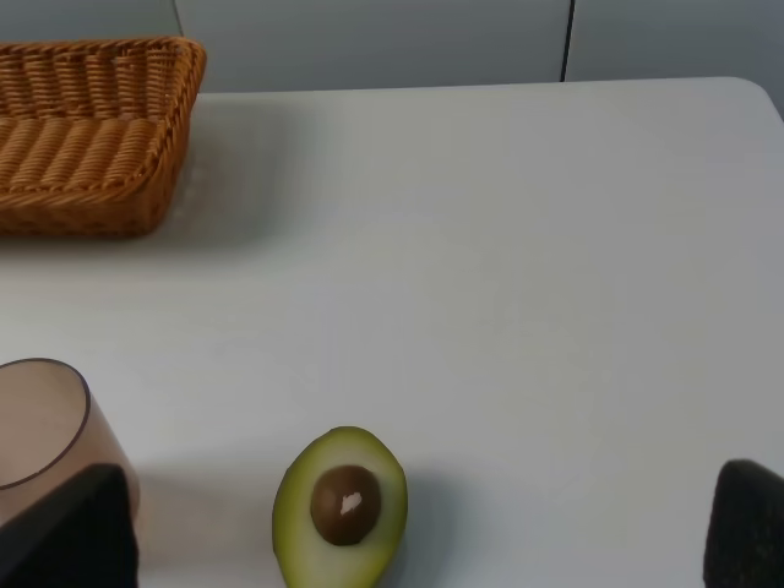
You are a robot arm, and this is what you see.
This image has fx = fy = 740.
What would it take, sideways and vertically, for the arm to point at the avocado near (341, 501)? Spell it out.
Left: three centimetres, then down: fifteen centimetres.
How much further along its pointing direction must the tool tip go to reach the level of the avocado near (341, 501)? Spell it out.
Nineteen centimetres.
